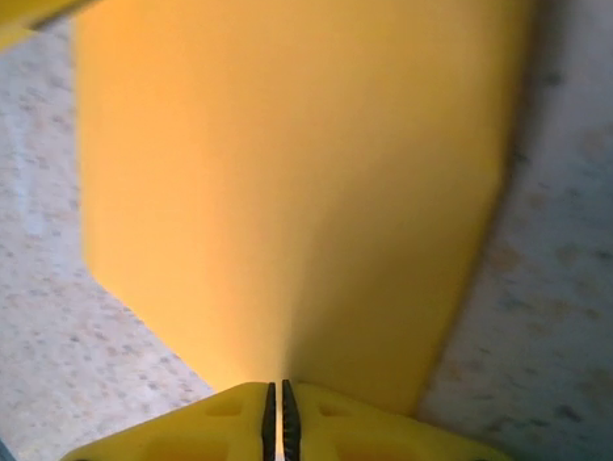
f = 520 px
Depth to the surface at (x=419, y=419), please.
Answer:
Its depth is about 7.8 centimeters.
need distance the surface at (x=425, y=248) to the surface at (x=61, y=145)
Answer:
Just about 10.3 centimeters.
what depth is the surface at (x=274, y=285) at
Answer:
Roughly 9.0 centimeters.
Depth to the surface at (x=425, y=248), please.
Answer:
6.8 centimeters.
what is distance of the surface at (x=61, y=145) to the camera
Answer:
Estimated at 12.9 centimeters.
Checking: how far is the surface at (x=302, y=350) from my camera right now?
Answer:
It's about 9.0 centimeters away.
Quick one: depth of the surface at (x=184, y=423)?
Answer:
Approximately 7.2 centimeters.
